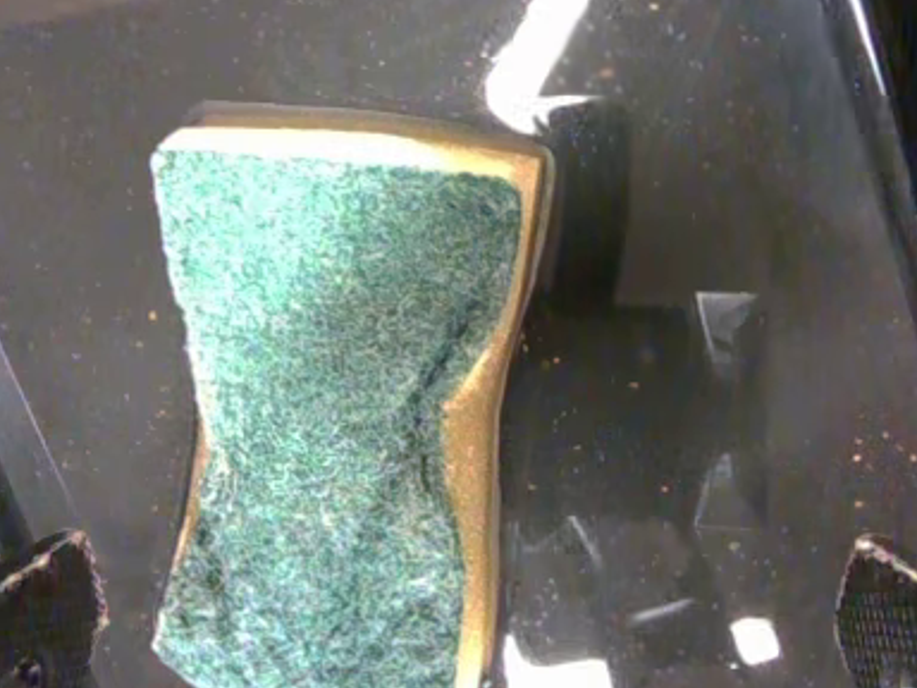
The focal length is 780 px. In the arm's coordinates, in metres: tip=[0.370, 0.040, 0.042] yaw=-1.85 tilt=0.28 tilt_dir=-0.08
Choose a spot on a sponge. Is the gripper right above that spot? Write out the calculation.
Sponge: pixel (345, 416)
Going straight down, the gripper lands at: (475, 490)
Offset right in the picture ≈ -0.020 m
Offset up in the picture ≈ 0.013 m
Picture right, in the arm's axes = (cos(yaw), sin(yaw)) = (cos(-1.85), sin(-1.85)) = (-0.276, -0.961)
Picture up, in the arm's axes = (-sin(yaw), cos(yaw)) = (0.961, -0.276)
Move = offset right · picture right + offset up · picture up = -0.020 · (-0.276, -0.961) + 0.013 · (0.961, -0.276) = (0.018, 0.016) m
New position = tip + move = (0.370, 0.040) + (0.018, 0.016) = (0.388, 0.056) m
Length of the move = √(0.018² + 0.016²) = 0.024 m
Lined up (within 0.02 m)? 0.024 ≥ 0.02, so no
